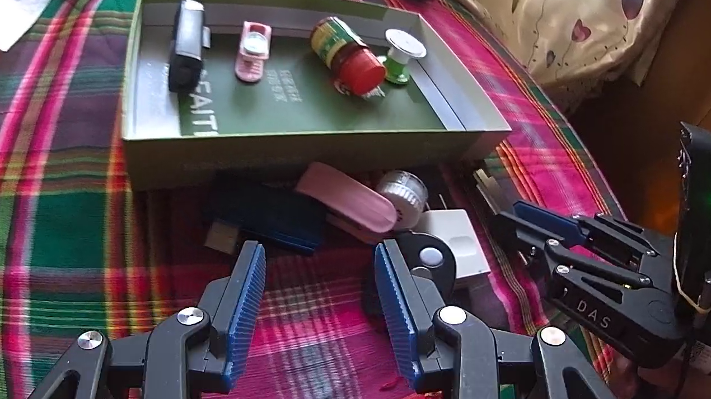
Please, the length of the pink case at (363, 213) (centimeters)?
~4.8cm
